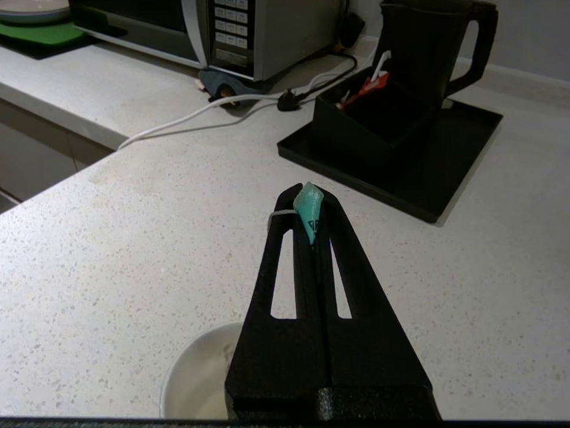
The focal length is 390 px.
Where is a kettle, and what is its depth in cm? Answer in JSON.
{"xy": [424, 22], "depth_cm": 54.8}
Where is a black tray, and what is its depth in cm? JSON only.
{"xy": [414, 185], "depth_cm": 51.9}
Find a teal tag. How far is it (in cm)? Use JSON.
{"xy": [309, 200], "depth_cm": 10.7}
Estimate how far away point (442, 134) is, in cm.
63.1
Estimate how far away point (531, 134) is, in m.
0.665
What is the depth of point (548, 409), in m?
0.314
